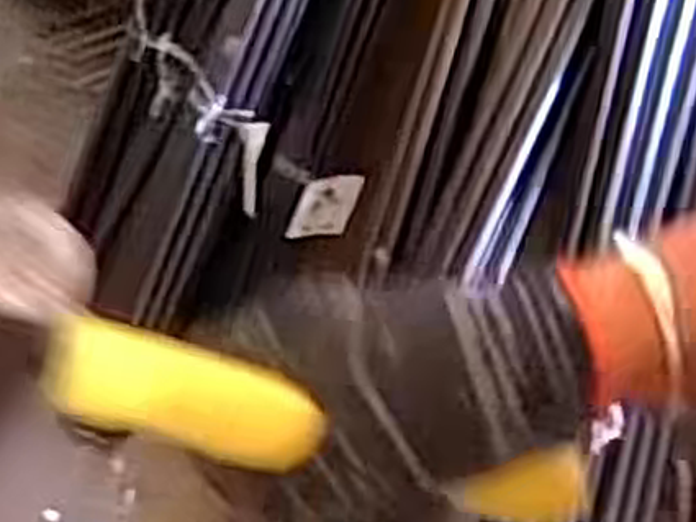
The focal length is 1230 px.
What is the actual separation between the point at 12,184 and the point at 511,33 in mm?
974

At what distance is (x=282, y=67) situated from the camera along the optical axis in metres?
1.365

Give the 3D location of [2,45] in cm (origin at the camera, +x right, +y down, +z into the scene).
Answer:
(-59.5, -37.4, 205.7)

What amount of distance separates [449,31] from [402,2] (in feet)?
0.204

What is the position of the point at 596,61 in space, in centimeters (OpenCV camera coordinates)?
(23.0, -18.6, 117.2)

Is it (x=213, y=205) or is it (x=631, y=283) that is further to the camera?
(x=213, y=205)

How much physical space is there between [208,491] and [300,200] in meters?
0.373

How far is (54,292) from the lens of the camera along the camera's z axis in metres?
0.294

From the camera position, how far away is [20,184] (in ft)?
6.141

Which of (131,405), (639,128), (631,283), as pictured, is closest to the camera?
(131,405)

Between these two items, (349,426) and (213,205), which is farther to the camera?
(213,205)

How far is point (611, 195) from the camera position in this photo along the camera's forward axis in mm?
1221

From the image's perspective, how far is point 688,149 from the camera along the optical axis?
3.972 feet

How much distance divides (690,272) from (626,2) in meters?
0.800

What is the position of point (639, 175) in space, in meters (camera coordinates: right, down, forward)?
(0.278, -0.082, 1.218)

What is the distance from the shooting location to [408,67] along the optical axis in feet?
4.558

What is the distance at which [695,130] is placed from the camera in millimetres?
1203

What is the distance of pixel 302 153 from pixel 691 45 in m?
0.447

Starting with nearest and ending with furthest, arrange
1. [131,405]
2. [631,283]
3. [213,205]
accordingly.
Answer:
[131,405]
[631,283]
[213,205]

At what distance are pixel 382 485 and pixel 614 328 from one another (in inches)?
3.47

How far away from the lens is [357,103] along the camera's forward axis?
1.399 meters

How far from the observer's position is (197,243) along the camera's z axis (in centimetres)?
137.6
